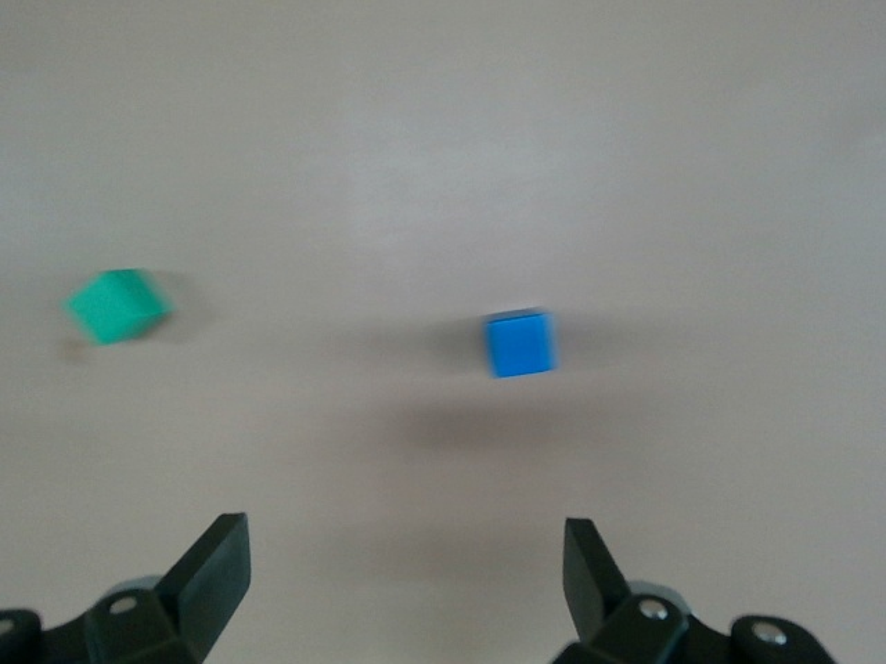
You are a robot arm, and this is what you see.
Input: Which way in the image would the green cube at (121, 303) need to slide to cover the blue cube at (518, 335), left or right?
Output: right
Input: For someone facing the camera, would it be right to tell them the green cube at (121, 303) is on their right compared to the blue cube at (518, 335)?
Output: yes
